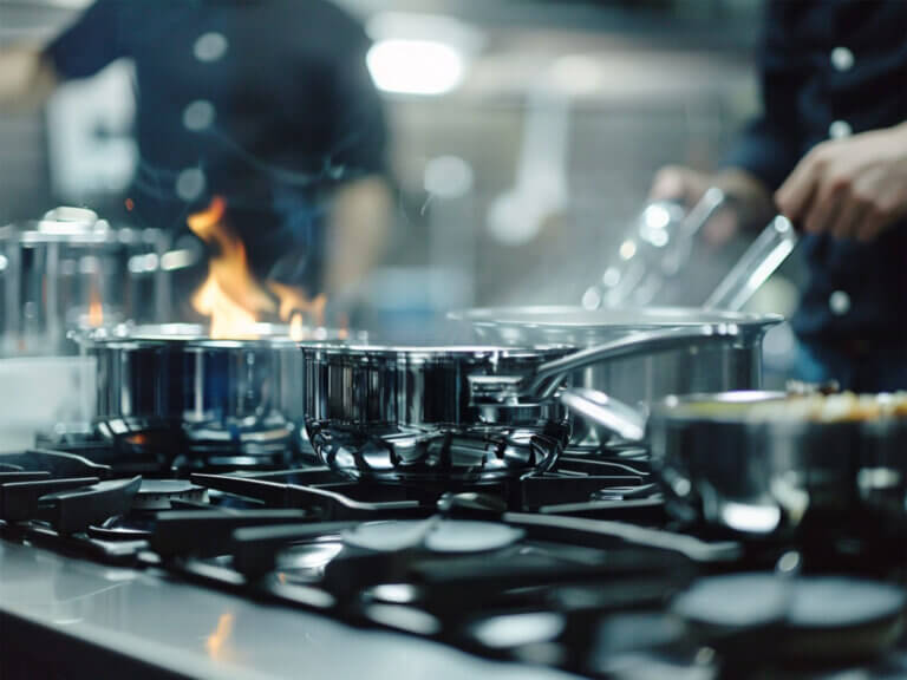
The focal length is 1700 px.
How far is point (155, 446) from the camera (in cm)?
139.3
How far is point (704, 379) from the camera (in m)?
1.265
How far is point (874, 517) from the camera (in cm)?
93.9
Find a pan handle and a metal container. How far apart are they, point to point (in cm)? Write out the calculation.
Pan handle: pixel (587, 357), depth: about 108.1 cm
Metal container: pixel (455, 405), depth: about 113.7 cm
Offset across the image: about 9.0 cm
Depth offset = 113.7 - 108.1 = 5.6 cm
Distance = sqrt(offset across the image^2 + depth offset^2) = sqrt(9.0^2 + 5.6^2) = 10.6 cm
